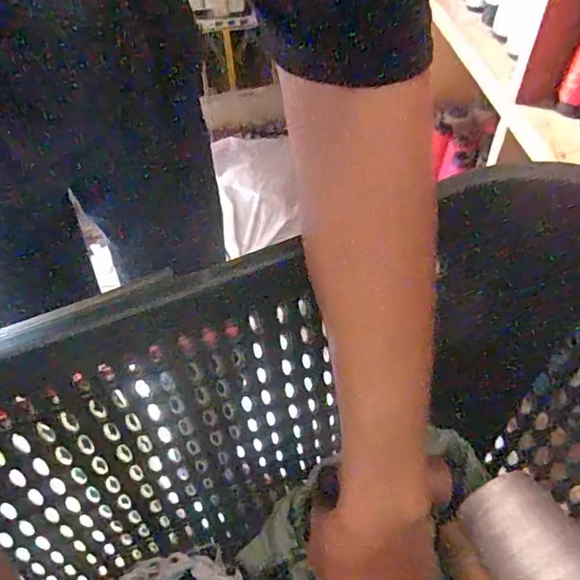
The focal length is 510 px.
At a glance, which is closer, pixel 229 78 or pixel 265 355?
pixel 265 355

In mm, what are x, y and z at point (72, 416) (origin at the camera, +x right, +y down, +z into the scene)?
(-142, 83, 320)

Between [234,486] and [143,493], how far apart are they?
0.084m

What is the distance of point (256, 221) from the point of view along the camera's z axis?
3.660 feet

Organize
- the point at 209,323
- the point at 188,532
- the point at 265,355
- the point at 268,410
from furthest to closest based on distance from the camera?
the point at 188,532 > the point at 268,410 > the point at 265,355 > the point at 209,323

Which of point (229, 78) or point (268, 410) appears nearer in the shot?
point (268, 410)

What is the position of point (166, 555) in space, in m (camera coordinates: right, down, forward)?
(-0.114, 0.243, 0.442)

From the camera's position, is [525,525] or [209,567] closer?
[525,525]

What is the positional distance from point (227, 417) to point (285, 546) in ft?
0.513

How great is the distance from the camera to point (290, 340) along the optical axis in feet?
1.170

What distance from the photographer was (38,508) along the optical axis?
347mm

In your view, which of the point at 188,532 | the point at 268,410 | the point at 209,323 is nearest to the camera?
the point at 209,323

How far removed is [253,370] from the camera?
1.203ft

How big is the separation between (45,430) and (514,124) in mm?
542

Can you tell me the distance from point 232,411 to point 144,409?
7.2 centimetres

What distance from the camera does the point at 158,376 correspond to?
332 mm

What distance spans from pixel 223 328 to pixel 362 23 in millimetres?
183

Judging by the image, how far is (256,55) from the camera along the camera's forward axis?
0.454 m

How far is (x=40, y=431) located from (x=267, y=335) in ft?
0.522

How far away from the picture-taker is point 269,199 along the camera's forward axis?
110.7 cm

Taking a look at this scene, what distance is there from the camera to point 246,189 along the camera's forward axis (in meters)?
1.108

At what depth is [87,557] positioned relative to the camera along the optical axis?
1.342 feet

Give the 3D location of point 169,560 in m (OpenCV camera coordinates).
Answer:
(-0.111, 0.248, 0.442)
